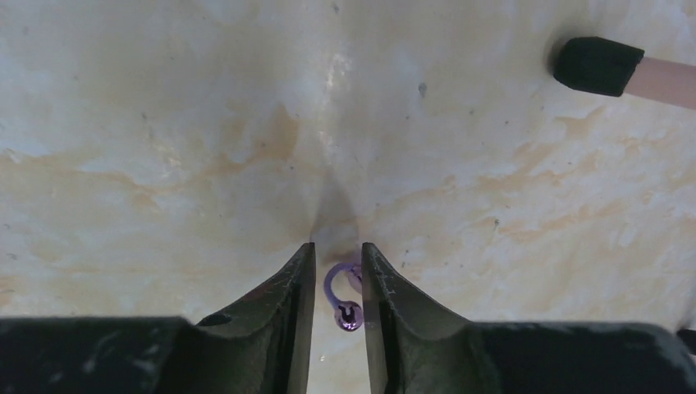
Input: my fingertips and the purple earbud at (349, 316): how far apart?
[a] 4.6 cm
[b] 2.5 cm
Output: [a]
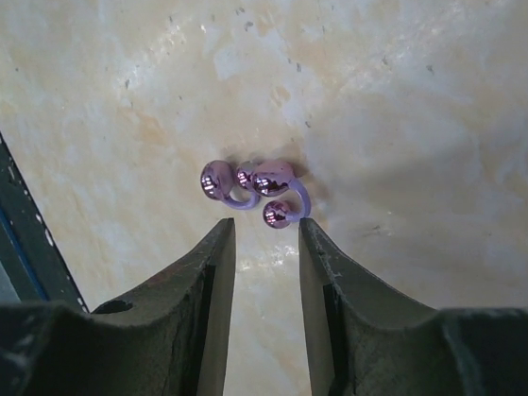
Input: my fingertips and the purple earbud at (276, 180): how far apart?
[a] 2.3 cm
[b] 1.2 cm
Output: [a]
